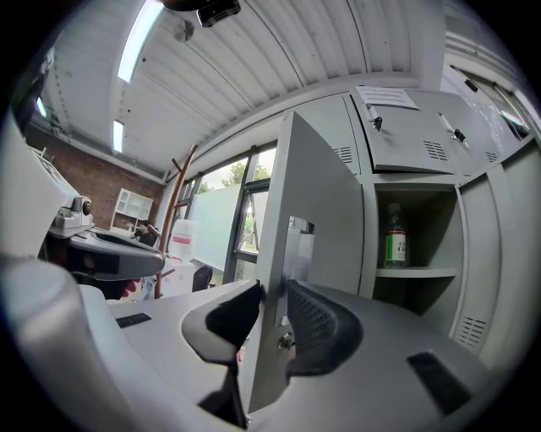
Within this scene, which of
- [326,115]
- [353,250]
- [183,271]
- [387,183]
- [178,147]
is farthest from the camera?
[178,147]

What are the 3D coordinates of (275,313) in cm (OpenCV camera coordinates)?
(0.2, 9.2, 10.6)

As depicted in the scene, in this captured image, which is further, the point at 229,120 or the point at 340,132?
the point at 229,120

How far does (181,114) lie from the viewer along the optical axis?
1.512 meters

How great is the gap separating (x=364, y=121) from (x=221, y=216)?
201.2cm

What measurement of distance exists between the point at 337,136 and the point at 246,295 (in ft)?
1.608

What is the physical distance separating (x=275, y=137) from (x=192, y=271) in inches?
80.03

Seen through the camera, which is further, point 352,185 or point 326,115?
point 326,115

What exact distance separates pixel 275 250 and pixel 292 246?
0.018m

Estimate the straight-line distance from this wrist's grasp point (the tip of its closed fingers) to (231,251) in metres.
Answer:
1.532

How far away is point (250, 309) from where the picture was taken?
0.092 m

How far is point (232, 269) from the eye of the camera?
149.6cm

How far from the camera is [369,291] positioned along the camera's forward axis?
0.218 m

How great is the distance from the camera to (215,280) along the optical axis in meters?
1.711

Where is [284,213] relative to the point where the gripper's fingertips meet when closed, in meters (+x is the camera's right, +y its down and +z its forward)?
(0.018, -0.056, 0.013)

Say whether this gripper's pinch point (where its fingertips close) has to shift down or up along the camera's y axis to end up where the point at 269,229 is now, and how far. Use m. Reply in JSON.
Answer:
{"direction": "up", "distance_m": 0.042}

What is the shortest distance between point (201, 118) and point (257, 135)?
42.36 inches

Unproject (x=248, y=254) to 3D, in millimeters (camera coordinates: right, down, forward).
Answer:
(-284, 422, 1409)

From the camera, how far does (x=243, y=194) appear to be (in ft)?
5.359

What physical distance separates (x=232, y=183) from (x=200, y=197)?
3.447 ft

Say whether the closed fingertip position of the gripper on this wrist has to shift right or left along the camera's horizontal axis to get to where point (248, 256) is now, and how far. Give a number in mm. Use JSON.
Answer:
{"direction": "left", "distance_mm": 265}

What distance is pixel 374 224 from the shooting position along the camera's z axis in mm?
252

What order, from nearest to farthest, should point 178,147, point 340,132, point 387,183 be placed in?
point 387,183, point 340,132, point 178,147

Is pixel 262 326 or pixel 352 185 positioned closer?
pixel 262 326

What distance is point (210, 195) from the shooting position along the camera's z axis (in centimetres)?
231.4

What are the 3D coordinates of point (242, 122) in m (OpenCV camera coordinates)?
(-0.438, -1.344, 1.543)

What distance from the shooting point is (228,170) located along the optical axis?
87.09 inches
